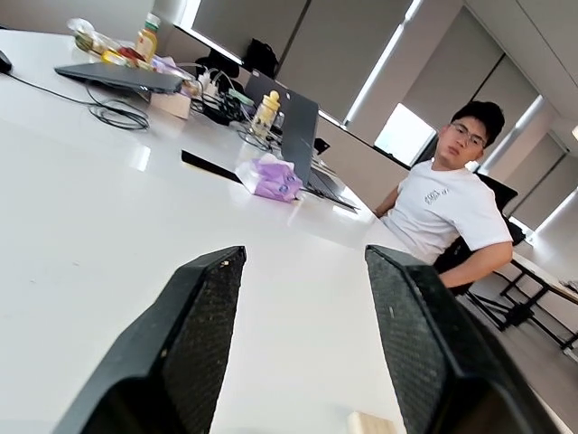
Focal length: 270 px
is the spot at pixel (x=71, y=347) behind the spot at pixel (x=414, y=225) depth-wise
Answer in JSON. -> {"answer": false}
Along the camera's optical axis, how much farther is the spot at pixel (x=312, y=193) than the spot at pixel (x=276, y=209) (inches)? Answer in JSON. -> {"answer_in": 10.7}
Which has more distance from the camera: the spot at pixel (x=206, y=365) or the spot at pixel (x=81, y=99)? Answer in JSON. -> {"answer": "spot at pixel (x=81, y=99)"}
What's the camera's distance to the spot at pixel (x=421, y=335) (inches)? Answer in JSON. -> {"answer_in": 2.4}
What is the distance between the spot at pixel (x=421, y=335) and the spot at pixel (x=276, y=209), measured point to point (inches)? Answer in JSON. -> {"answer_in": 20.7}
If you stretched a string from the spot at pixel (x=81, y=99) straight to the spot at pixel (x=206, y=365), how long would it be (inches)? Answer in JSON. -> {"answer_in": 26.3}
What's the spatial distance between the spot at pixel (x=414, y=225) and the spot at pixel (x=312, y=193) (inches)? Answer in JSON. -> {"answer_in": 22.4}
